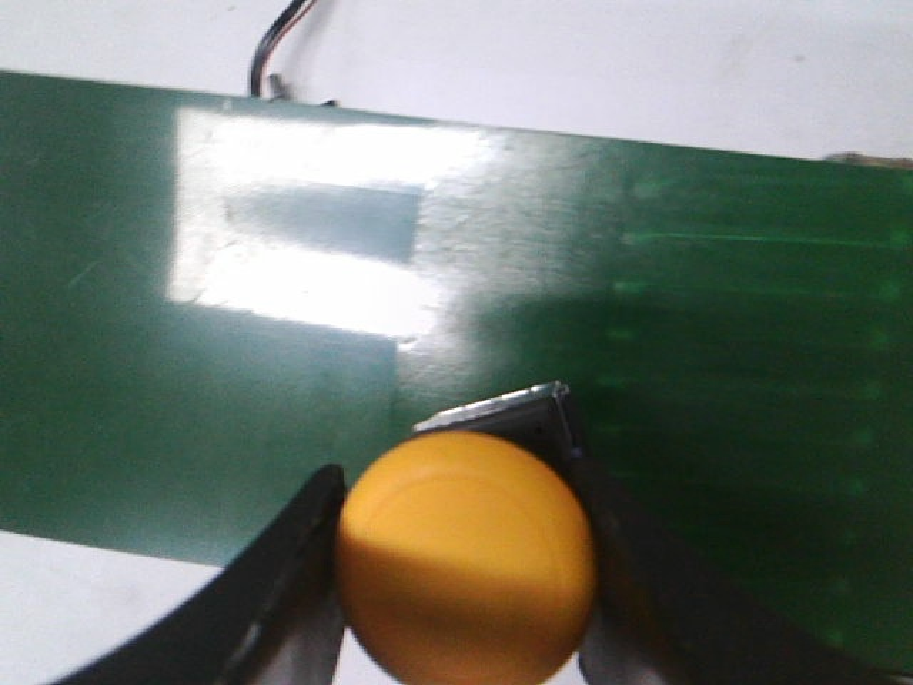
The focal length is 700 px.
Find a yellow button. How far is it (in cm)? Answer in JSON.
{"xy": [467, 558], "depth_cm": 9.2}
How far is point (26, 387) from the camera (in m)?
0.233
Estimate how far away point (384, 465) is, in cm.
10.3
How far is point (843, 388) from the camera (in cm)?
20.9
